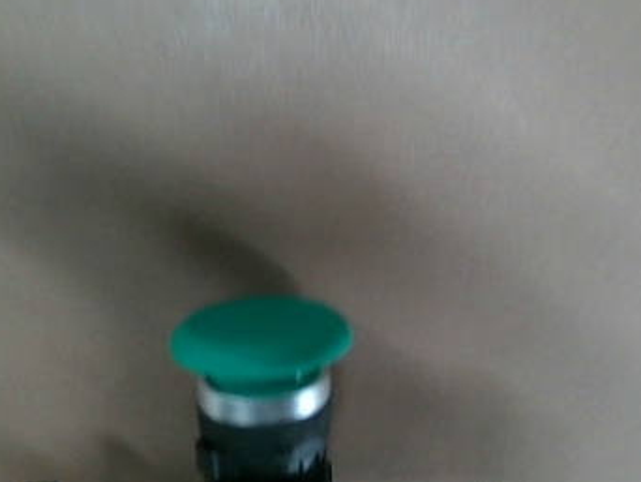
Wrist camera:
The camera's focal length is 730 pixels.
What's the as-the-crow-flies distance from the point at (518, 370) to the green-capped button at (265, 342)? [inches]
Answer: Close to 2.6 inches.
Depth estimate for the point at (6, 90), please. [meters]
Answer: That's 0.160 meters.
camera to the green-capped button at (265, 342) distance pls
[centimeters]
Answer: Looks like 15.2 centimeters.
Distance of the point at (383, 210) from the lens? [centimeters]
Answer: Roughly 16.9 centimeters.
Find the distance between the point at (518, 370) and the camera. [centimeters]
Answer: I'd estimate 17.8 centimeters.
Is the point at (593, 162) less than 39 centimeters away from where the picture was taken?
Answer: yep
